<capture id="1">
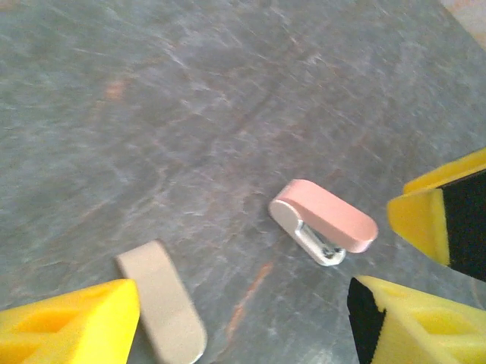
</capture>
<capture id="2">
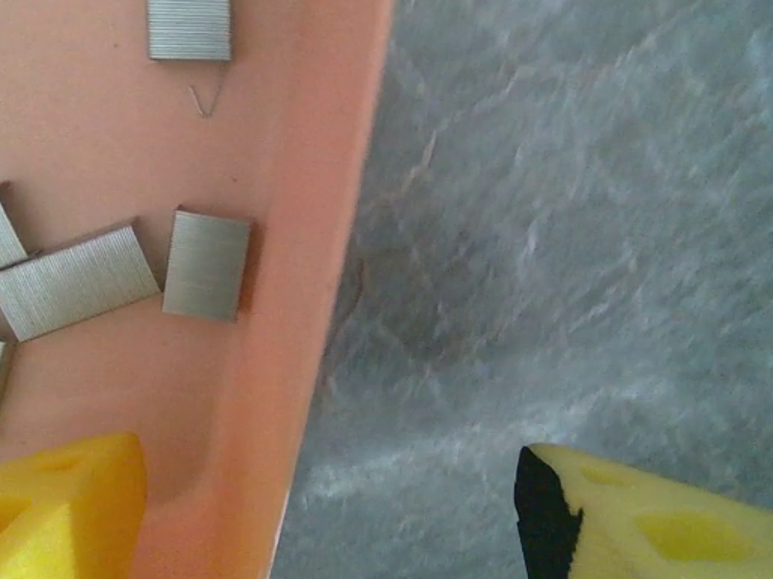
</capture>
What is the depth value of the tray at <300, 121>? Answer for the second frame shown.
9.6cm

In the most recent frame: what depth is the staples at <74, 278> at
9.9cm

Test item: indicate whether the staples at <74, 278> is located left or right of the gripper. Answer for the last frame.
left

